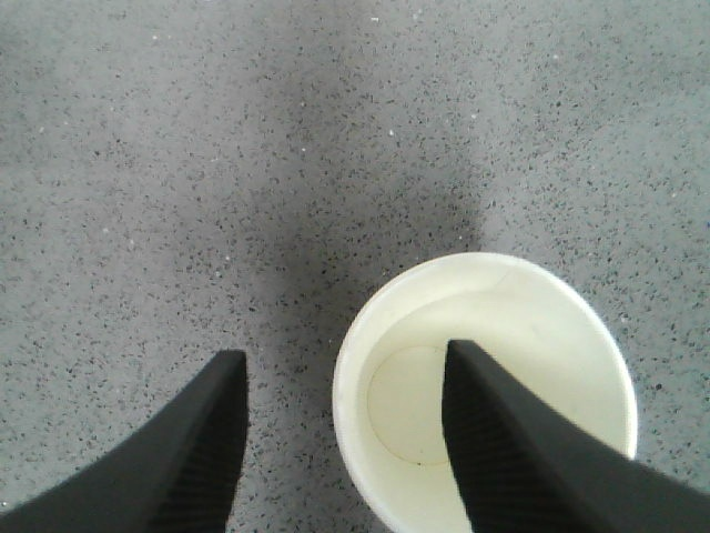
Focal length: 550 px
In the direction the gripper is pointing, how far off is the cup, in mm? Tell me briefly.
Only counting the approach direction, the cup is forward of the fingertip plane by 74mm.
Please say if the cup is on the left or right of the tool. Tell me briefly.
For alignment with the cup, the direction of travel is right.
